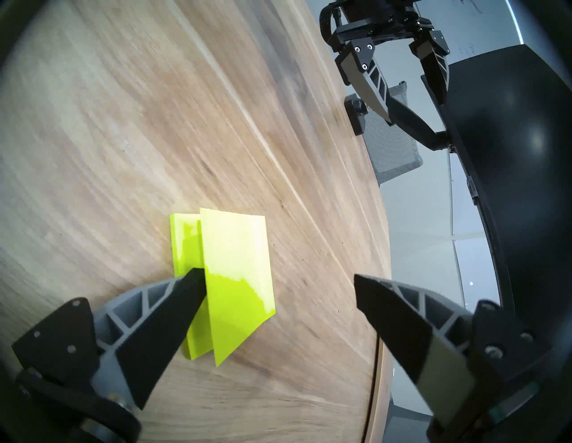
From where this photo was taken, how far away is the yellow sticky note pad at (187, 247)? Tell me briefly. 4.5 in or so.
